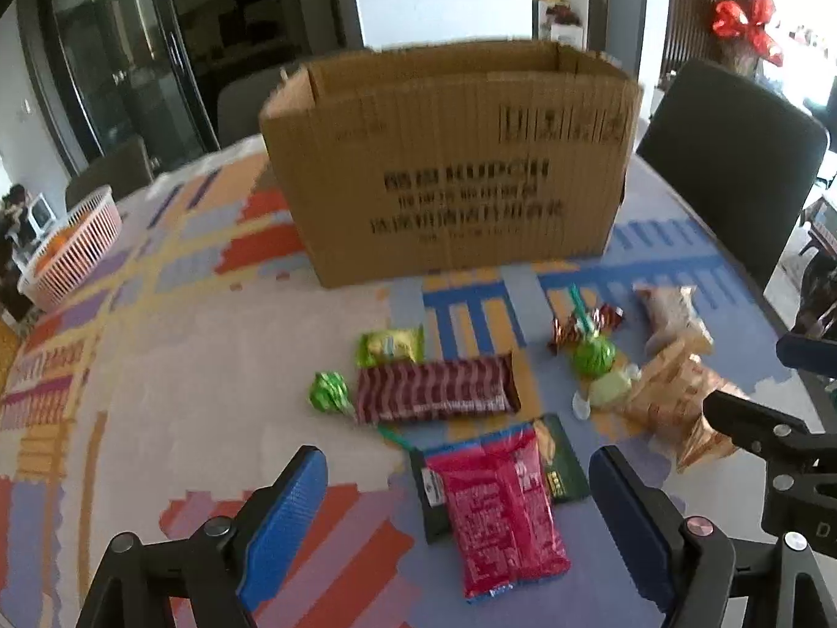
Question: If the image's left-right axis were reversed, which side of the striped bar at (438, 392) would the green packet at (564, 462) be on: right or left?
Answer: left

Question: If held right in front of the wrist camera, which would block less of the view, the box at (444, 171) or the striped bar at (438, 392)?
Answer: the striped bar

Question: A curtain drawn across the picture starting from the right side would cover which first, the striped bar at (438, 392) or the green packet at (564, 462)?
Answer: the green packet

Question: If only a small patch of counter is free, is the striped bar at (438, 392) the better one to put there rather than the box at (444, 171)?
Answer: yes

